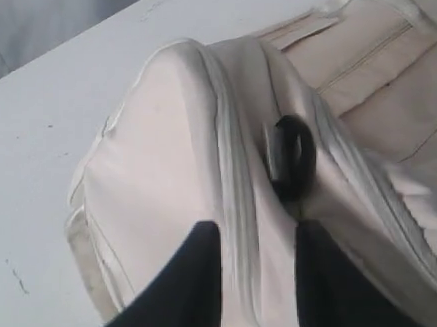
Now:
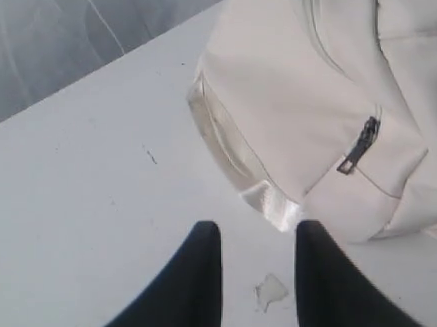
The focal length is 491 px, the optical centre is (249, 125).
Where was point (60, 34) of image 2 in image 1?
out of view
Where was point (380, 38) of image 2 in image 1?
out of view
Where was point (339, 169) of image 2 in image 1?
out of view
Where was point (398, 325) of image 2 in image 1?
on the gripper
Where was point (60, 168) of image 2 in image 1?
out of view
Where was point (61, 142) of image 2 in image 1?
out of view
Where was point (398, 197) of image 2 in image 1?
out of view
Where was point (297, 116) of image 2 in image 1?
hidden
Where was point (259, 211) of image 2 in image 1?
out of view
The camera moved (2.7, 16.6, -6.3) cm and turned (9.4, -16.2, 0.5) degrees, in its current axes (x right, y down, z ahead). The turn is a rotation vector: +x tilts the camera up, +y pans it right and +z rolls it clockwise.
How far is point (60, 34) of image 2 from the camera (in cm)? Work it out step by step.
In image 1: out of view, so can't triangulate
Depth ≈ 70.7 cm
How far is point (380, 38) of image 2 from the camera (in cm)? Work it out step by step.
In image 1: out of view, so can't triangulate
Depth ≈ 23.1 cm
